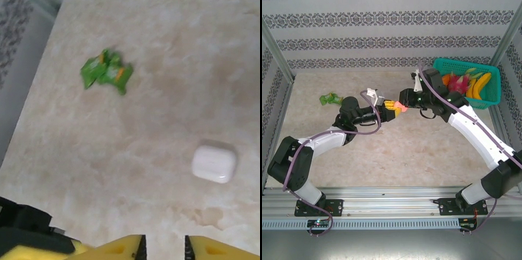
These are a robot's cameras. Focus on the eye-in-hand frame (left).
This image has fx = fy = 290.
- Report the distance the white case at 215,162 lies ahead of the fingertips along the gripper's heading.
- 0.257 meters
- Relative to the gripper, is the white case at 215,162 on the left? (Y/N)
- N
